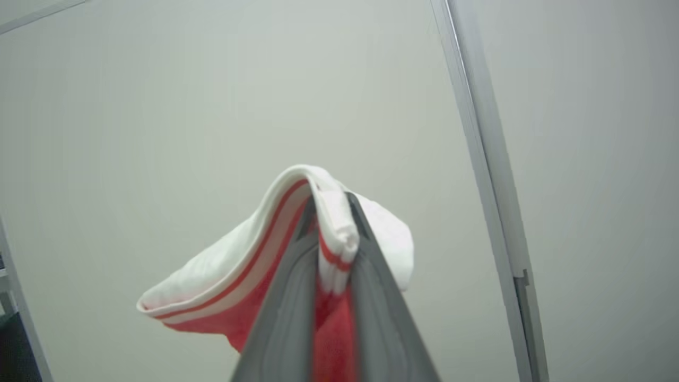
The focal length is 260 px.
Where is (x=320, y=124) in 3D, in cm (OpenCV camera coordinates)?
(-3.4, -11.5, 49.1)

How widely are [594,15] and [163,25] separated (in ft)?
2.72

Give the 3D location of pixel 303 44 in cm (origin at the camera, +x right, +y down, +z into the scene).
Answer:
(-6.5, -26.6, 48.4)

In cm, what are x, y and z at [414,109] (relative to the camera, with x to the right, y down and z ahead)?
(14.1, -14.2, 48.0)

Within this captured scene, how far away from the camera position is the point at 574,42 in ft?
1.49

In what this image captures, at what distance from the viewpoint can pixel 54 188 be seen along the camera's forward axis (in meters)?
0.53

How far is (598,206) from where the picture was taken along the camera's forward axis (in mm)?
475

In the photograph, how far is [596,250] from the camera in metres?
0.48

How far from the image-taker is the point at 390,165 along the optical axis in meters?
0.49

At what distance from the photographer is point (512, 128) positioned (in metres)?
0.47

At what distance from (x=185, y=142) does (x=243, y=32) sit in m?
0.24

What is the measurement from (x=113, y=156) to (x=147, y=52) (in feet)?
0.73

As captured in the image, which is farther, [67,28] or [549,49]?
[67,28]

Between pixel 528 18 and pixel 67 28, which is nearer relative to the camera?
pixel 528 18

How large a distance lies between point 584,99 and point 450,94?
0.25 meters

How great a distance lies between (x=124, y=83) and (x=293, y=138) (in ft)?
1.20

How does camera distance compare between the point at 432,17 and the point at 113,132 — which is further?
the point at 113,132

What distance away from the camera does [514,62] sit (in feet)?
1.52

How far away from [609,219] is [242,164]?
0.72 metres

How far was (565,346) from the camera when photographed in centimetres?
50.3

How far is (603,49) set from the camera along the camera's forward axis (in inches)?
17.79
